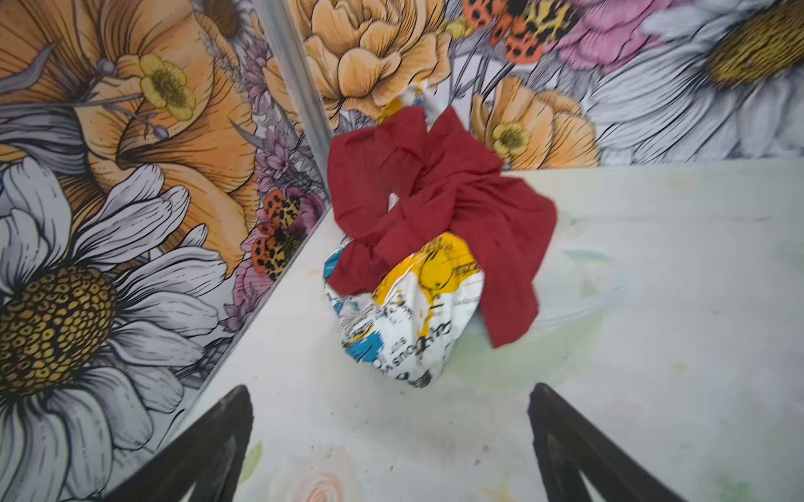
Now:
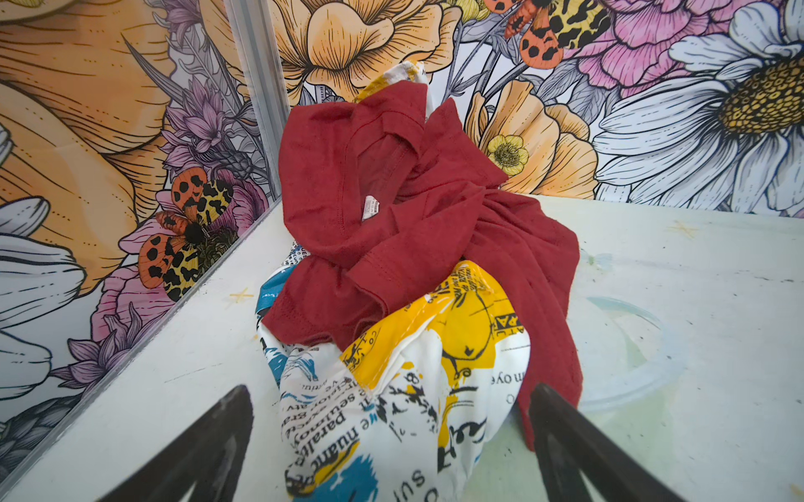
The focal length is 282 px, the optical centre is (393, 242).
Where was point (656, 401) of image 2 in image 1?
[594, 317]
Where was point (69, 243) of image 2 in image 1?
[218, 248]
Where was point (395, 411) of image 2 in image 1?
[391, 311]
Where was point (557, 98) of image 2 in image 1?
[545, 85]
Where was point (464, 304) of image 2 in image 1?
[436, 257]
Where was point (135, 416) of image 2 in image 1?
[266, 340]
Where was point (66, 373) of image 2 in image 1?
[225, 323]
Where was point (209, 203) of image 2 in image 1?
[286, 213]
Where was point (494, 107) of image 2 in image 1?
[492, 102]
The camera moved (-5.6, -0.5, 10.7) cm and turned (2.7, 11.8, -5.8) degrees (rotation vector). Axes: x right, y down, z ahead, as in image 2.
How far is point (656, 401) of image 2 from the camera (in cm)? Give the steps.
Same point in image 1: (594, 317)
Lens distortion: small, but non-square pixels can throw off triangulation
Depth by eye: about 19.7 cm
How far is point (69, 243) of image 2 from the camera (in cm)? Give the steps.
Same point in image 1: (218, 248)
Lens distortion: small
Corrected for the turn = (218, 248) rotated by (-2.7, -11.8, 5.8) degrees = (124, 239)
Disparity in x = 124 - 69 = 55 px
Pixels from centre = 124 - 393 = -269 px
Depth = (focal length * move right - pixels from centre * move ahead) / disparity = (282 * (-5.6) - (-269) * 10.7) / 55 = (-1579.2 - (-2878.3)) / 55 = 1299.1 / 55 = 23.6 cm
